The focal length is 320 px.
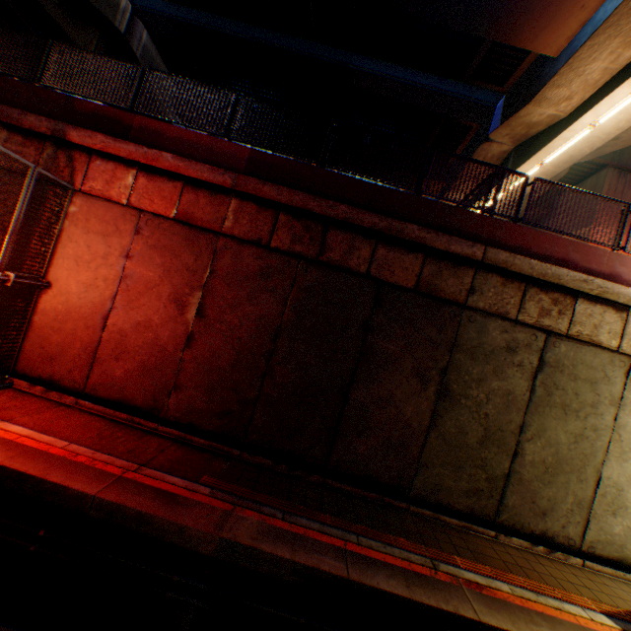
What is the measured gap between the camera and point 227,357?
7.50 metres

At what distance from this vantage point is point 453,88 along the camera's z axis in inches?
628

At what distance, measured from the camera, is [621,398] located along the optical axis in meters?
7.27

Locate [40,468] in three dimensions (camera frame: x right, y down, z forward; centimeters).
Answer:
(-432, 241, 497)

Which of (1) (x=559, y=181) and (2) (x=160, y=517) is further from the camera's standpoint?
(1) (x=559, y=181)

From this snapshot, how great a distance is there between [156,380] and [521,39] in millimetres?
14698

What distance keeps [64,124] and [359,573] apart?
11.2 meters

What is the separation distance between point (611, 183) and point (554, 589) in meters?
18.2

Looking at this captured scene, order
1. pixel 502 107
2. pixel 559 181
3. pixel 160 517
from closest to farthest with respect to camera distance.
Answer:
pixel 160 517 < pixel 502 107 < pixel 559 181

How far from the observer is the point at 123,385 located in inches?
296

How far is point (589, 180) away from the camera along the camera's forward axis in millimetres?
16609

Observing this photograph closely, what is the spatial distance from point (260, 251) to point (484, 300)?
5.40 m

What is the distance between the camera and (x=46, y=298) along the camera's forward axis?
301 inches

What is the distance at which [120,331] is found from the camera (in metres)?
7.58

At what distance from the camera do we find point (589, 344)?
24.1 feet

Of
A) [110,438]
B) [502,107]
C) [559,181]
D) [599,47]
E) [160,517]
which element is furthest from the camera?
[559,181]

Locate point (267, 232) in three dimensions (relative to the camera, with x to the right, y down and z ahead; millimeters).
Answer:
(-1144, -1994, 7551)

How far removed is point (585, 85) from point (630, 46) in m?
1.38

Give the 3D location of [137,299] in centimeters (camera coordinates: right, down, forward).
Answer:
(-430, -39, 762)

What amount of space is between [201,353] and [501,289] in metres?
7.22

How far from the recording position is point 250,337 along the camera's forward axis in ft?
24.6

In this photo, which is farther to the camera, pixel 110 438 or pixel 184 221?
pixel 184 221
